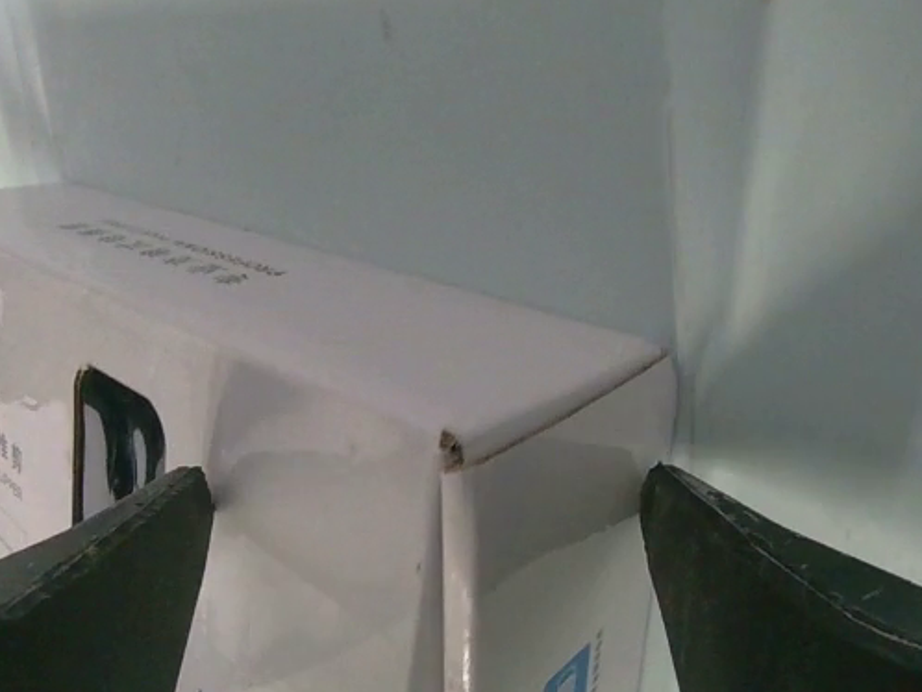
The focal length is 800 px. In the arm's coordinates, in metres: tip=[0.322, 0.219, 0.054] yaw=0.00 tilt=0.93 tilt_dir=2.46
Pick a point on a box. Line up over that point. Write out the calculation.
Box: at (419, 426)
Spot straight below the gripper: (425, 479)
Offset right in the picture ≈ 0.021 m
Offset up in the picture ≈ 0.024 m
Picture right, in the arm's axes = (cos(yaw), sin(yaw)) = (cos(0.00), sin(0.00)) = (1.000, 0.000)
Picture up, in the arm's axes = (-sin(yaw), cos(yaw)) = (0.000, 1.000)
Move = offset right × picture right + offset up × picture up = 0.021 × (1.000, 0.000) + 0.024 × (0.000, 1.000) = (0.021, 0.024) m
Target = tip + move = (0.322, 0.219) + (0.021, 0.024) = (0.343, 0.243) m
Length of the move = √(0.021² + 0.024²) = 0.032 m
Lined up before the move (within 0.02 m)? 0.032 ≥ 0.02, so no
